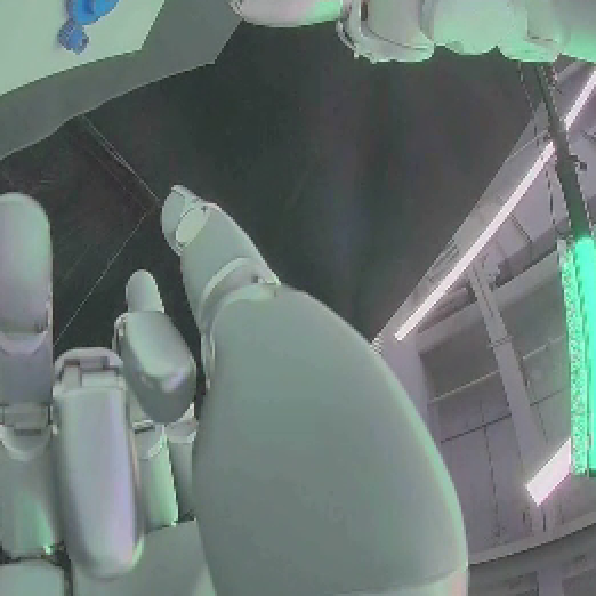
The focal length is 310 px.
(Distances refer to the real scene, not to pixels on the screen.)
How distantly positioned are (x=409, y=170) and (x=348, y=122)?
30.7 cm

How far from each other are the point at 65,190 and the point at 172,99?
41.7 cm

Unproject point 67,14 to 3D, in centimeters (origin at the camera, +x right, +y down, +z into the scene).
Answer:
(-17.1, -19.3, 16.4)

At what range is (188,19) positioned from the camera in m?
0.393

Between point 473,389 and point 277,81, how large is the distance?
2696 millimetres

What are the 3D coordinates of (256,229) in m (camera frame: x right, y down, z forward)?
(-0.148, -0.204, 1.126)

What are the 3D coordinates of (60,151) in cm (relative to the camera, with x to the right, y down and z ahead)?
(-62.7, -34.5, 64.2)

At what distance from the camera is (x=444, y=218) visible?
4.285 ft

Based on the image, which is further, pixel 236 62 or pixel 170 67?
pixel 236 62

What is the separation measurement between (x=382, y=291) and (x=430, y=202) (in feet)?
1.227

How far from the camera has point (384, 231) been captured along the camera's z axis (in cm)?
126.1

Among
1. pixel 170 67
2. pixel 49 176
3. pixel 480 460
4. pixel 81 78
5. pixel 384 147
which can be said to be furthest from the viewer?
pixel 480 460

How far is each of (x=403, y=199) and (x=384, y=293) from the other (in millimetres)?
342

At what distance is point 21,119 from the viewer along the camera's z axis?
0.193 meters

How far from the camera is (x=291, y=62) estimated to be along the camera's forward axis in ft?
3.029

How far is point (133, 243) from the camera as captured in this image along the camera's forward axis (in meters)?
0.775

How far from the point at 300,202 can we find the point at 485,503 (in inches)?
93.57

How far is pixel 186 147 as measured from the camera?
3.075 ft

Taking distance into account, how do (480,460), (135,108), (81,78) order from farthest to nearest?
(480,460) → (135,108) → (81,78)

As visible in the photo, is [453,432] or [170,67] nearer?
[170,67]

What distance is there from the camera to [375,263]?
4.307 feet

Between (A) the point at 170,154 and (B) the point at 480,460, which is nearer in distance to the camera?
(A) the point at 170,154

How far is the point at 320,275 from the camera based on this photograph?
4.190 feet
